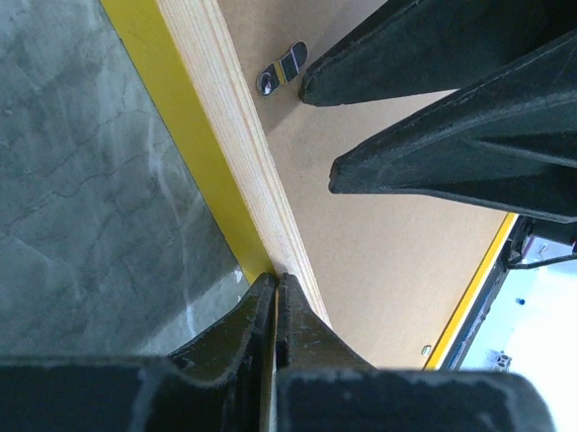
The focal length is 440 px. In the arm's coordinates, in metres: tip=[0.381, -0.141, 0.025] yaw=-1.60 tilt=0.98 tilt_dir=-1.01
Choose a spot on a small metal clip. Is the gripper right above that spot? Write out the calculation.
Small metal clip: at (279, 74)
Spot straight below the gripper: (241, 265)
Gap right in the image ≈ 0.012 m
Gap up in the image ≈ 0.066 m
Image right, in the arm's axes = (cos(yaw), sin(yaw)) = (cos(-1.60), sin(-1.60)) = (-0.029, -1.000)
Image up, in the arm's axes = (-sin(yaw), cos(yaw)) = (1.000, -0.029)
Move = gap right * image right + gap up * image up = 0.012 * (-0.029, -1.000) + 0.066 * (1.000, -0.029) = (0.066, -0.014) m
New position = tip + move = (0.381, -0.141) + (0.066, -0.014) = (0.447, -0.155) m
Length of the move = sqrt(0.066^2 + (-0.014)^2) = 0.067 m
Lined up (within 0.02 m)? 0.067 >= 0.02, so no
